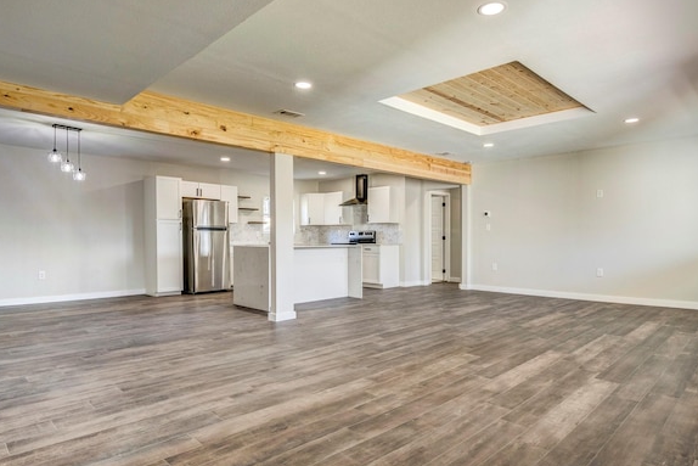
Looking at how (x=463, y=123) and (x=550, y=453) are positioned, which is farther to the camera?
(x=463, y=123)

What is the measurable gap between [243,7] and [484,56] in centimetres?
182

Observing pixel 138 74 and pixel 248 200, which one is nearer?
pixel 138 74

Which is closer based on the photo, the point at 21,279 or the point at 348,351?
the point at 348,351

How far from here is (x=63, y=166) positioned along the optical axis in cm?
571

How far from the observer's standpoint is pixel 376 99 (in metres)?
4.03

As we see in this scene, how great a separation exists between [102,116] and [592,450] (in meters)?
4.44

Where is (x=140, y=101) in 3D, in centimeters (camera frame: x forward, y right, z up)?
(397, -198, 125)

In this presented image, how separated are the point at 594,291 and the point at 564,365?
12.9 feet

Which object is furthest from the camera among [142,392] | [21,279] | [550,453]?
[21,279]

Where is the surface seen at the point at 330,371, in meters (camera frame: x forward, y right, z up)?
(3.21, -0.14, -1.07)

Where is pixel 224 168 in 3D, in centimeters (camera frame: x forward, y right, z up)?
(861, -257, 134)

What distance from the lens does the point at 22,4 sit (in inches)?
86.5

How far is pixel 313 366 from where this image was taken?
3.34 meters

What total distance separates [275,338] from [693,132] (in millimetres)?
6040

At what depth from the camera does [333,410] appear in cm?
251

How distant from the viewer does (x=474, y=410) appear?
2472mm

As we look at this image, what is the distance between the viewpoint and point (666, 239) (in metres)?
5.83

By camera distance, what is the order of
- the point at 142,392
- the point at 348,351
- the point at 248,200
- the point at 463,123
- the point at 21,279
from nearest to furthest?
the point at 142,392, the point at 348,351, the point at 463,123, the point at 21,279, the point at 248,200

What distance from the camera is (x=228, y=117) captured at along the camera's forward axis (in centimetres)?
455

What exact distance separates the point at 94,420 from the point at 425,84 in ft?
11.3

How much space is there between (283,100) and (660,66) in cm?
330

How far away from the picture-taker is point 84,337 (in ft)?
14.5
